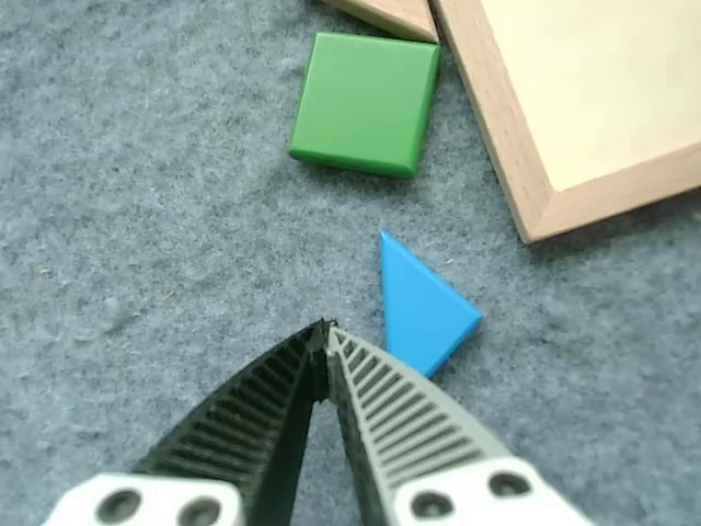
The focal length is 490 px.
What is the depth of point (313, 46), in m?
0.14
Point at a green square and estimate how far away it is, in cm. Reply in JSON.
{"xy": [368, 84], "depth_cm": 13.3}
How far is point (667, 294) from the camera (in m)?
0.12
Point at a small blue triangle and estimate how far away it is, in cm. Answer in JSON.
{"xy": [429, 318], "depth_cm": 12.6}
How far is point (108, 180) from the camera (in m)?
0.15
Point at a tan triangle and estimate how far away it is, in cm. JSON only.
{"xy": [408, 19], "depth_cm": 13.2}
